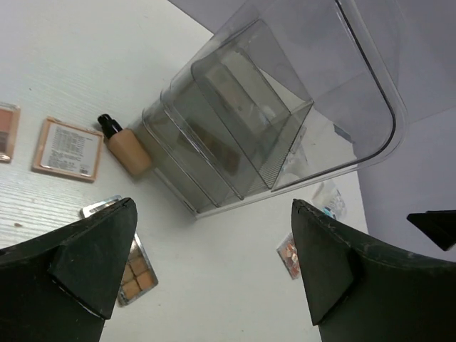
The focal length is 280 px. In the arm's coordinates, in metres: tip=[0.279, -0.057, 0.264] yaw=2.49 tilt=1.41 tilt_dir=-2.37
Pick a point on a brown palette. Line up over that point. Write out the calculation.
Brown palette: pixel (135, 271)
Spot straight below the gripper: (75, 262)
Gap right in the picture ≈ 0.073 m
Gap up in the picture ≈ -0.003 m
Picture right, in the arm's axes = (cos(yaw), sin(yaw)) = (cos(2.49), sin(2.49)) = (-0.795, 0.606)
Picture up, in the arm's axes = (-sin(yaw), cos(yaw)) = (-0.606, -0.795)
Move = gap right × picture right + gap up × picture up = 0.073 × (-0.795, 0.606) + (-0.003) × (-0.606, -0.795) = (-0.056, 0.047) m
Target = tip + move = (0.279, -0.057) + (-0.056, 0.047) = (0.223, -0.010) m
Length of the move = √((-0.056)² + 0.047²) = 0.073 m
Already lined up (within 0.02 m)? 0.073 ≥ 0.02, so no
